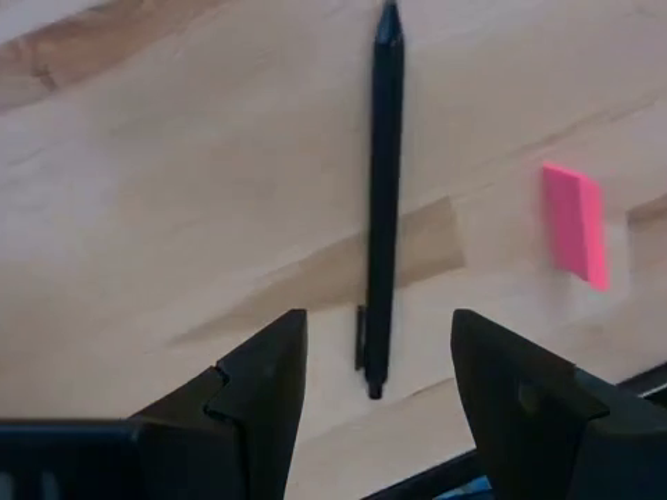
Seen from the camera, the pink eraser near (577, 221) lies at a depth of seven inches.
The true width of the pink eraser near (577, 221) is one inch.
